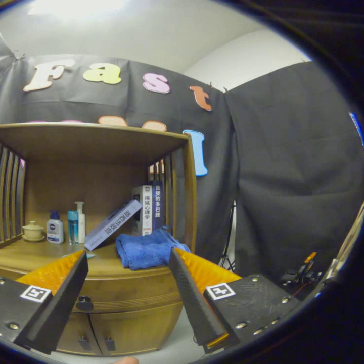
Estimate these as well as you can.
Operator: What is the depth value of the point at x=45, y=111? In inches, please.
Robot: 19.7 in
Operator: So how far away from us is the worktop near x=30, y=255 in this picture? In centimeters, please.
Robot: 25.7 cm
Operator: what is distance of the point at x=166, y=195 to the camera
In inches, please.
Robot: 20.9 in
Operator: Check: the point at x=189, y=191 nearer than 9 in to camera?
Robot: no
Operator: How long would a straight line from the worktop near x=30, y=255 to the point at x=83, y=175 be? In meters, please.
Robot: 0.414 m
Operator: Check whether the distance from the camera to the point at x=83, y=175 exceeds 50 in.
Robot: no
